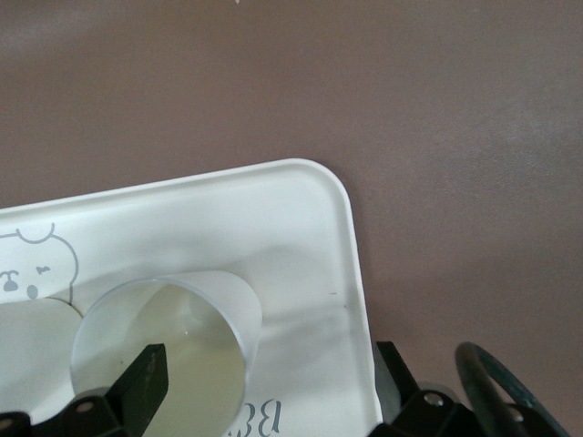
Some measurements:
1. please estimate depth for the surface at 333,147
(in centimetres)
21.9cm
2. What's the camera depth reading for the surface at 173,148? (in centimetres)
22.9cm
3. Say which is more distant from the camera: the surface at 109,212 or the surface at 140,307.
the surface at 109,212
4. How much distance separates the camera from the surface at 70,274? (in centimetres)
23.6cm
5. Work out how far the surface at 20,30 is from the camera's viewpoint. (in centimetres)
23.8cm
